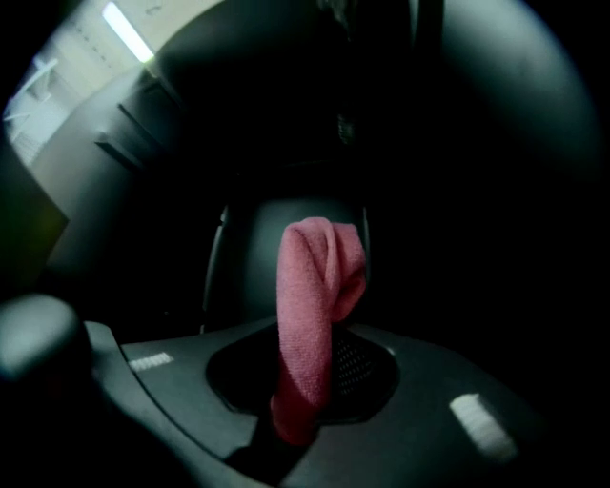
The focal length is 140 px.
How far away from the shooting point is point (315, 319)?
0.218ft

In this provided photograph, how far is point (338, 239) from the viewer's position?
0.313 feet

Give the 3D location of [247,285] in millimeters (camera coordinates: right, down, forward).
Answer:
(-99, 67, 218)

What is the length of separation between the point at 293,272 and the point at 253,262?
6.89 inches

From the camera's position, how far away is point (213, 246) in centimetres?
24.6

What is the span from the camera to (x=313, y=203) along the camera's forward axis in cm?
23.9

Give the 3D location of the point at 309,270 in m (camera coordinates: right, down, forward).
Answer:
(0.000, 0.014, 0.077)

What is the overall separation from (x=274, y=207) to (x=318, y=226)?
0.598 feet

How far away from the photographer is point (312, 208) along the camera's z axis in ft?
0.778

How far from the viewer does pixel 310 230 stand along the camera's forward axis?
0.301 feet

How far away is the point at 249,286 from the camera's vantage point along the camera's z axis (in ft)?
0.712

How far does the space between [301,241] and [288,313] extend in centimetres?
4.0

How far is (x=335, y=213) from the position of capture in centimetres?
22.4

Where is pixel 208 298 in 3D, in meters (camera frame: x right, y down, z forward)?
(-0.180, 0.098, 0.218)

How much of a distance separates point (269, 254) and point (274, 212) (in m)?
0.077

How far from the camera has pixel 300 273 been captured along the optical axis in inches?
2.94
